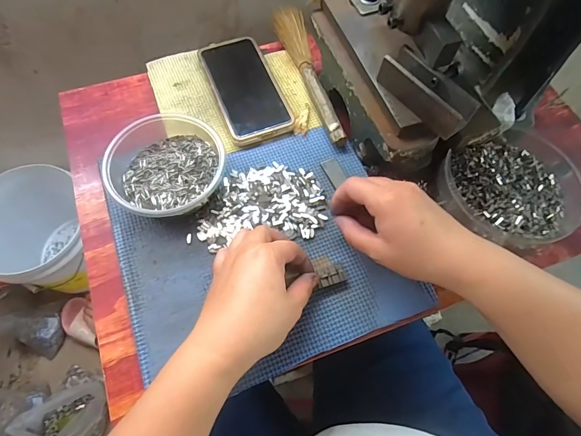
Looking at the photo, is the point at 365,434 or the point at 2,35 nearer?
the point at 365,434

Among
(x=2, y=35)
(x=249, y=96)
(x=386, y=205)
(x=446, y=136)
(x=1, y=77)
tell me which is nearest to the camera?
(x=386, y=205)

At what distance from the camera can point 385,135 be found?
1.130ft

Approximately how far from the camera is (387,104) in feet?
1.135

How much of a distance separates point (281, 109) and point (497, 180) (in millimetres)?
247

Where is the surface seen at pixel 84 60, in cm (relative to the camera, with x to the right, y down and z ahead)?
(-35.9, -27.3, 61.7)

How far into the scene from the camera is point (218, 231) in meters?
0.356

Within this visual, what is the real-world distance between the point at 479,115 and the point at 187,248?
31.0 centimetres

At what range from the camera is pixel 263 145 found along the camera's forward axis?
1.357ft

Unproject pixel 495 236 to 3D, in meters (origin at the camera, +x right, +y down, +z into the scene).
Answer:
(0.199, 0.019, 0.352)

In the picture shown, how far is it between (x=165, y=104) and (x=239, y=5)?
0.271m

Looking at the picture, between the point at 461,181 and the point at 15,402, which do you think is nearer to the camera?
the point at 461,181

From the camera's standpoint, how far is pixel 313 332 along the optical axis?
1.072ft

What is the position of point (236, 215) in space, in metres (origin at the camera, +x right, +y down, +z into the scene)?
(-0.055, -0.002, 0.361)

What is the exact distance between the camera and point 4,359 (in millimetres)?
829

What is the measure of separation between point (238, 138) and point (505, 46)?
281 mm

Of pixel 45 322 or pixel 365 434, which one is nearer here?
pixel 365 434

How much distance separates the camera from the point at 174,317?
0.327 meters

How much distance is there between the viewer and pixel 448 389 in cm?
42.3

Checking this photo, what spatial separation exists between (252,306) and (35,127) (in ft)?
2.430

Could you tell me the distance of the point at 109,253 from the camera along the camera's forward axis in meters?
0.355

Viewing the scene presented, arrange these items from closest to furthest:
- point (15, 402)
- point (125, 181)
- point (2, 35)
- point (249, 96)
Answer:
1. point (125, 181)
2. point (249, 96)
3. point (2, 35)
4. point (15, 402)

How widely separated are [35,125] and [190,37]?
1.273 feet
